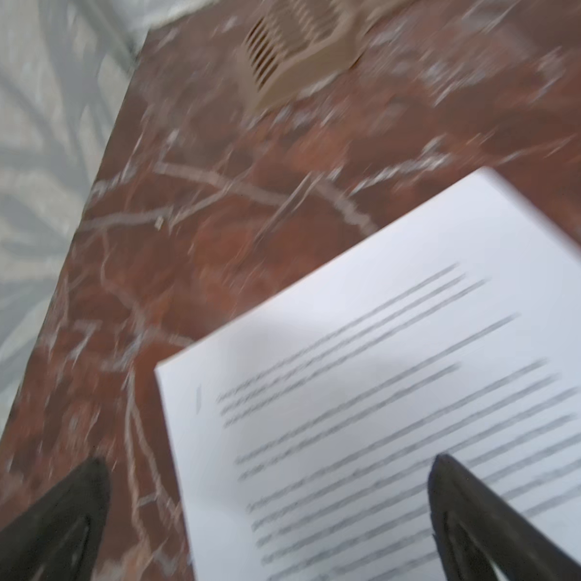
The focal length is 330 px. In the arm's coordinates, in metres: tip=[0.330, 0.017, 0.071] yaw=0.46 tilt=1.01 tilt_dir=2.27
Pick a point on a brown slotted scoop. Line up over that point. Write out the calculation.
Brown slotted scoop: at (304, 39)
Spot straight below the gripper: (316, 474)
Offset right in the image ~ 0.018 m, after correcting for the viewing angle (in raw pixels, the point is left of the landing spot)
Offset up in the image ~ 0.264 m
Image right, in the arm's axes = (cos(yaw), sin(yaw)) = (cos(0.46), sin(0.46)) = (0.896, 0.444)
Image up, in the arm's axes = (-sin(yaw), cos(yaw)) = (-0.444, 0.896)
Move = offset right * image right + offset up * image up = 0.018 * (0.896, 0.444) + 0.264 * (-0.444, 0.896) = (-0.101, 0.245) m
Goal = tip + move = (0.330, 0.017) + (-0.101, 0.245) = (0.229, 0.262) m
Length of the move = sqrt((-0.101)**2 + 0.245**2) = 0.265 m
Lined up before moving (within 0.02 m)? 0.265 >= 0.02, so no
